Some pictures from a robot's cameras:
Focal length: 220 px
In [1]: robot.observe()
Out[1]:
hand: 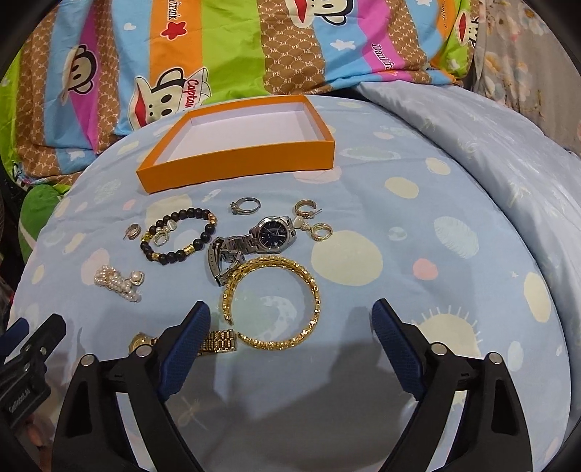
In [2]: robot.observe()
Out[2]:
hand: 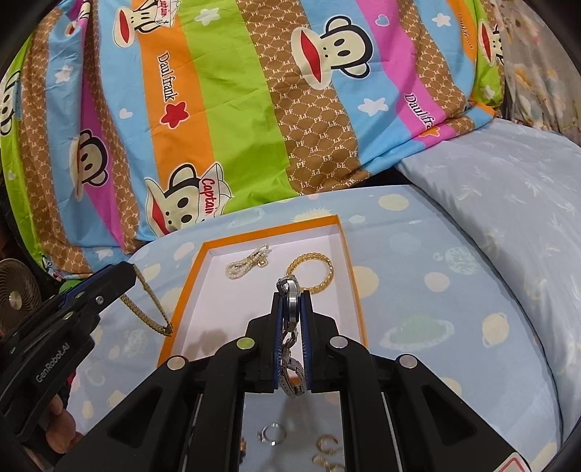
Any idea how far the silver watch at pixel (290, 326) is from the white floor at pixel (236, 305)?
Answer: A straight line from the silver watch at pixel (290, 326) to the white floor at pixel (236, 305) would be 0.168 metres long.
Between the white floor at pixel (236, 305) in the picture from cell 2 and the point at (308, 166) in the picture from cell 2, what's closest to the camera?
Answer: When the white floor at pixel (236, 305) in the picture from cell 2 and the point at (308, 166) in the picture from cell 2 are compared by distance to the camera, the closer is the white floor at pixel (236, 305) in the picture from cell 2.
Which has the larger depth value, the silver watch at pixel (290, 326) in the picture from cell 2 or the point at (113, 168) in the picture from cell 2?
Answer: As for the silver watch at pixel (290, 326) in the picture from cell 2 and the point at (113, 168) in the picture from cell 2, the farther away is the point at (113, 168) in the picture from cell 2.
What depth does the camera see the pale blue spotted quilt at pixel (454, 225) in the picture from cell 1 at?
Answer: In camera coordinates, the pale blue spotted quilt at pixel (454, 225) in the picture from cell 1 has a depth of 0.162 metres.
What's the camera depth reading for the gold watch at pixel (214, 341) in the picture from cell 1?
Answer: By my estimate, the gold watch at pixel (214, 341) in the picture from cell 1 is 0.114 metres from the camera.
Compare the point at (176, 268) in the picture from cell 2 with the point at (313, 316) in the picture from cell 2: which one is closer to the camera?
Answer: For the point at (176, 268) in the picture from cell 2 versus the point at (313, 316) in the picture from cell 2, closer to the camera is the point at (313, 316) in the picture from cell 2.
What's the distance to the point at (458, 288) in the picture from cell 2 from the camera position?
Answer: The point at (458, 288) in the picture from cell 2 appears at a camera distance of 0.193 metres.
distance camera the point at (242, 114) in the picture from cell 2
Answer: The point at (242, 114) in the picture from cell 2 lies at roughly 0.405 metres from the camera.
